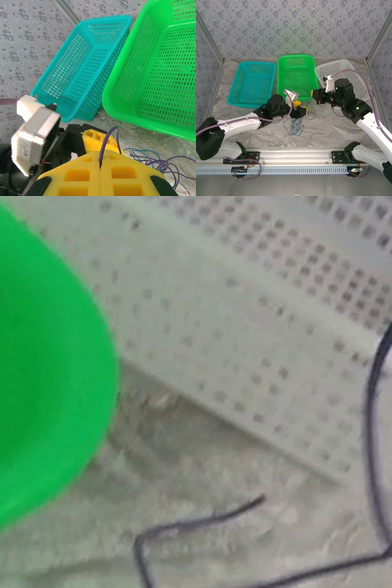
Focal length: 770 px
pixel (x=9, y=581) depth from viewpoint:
28 centimetres
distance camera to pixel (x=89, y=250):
31 centimetres
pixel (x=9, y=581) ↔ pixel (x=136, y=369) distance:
12 centimetres
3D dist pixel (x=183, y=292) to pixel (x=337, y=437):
9 centimetres
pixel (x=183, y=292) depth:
30 centimetres
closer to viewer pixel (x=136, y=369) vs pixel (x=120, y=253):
pixel (x=120, y=253)
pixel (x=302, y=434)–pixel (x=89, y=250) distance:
11 centimetres
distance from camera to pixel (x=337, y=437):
32 centimetres
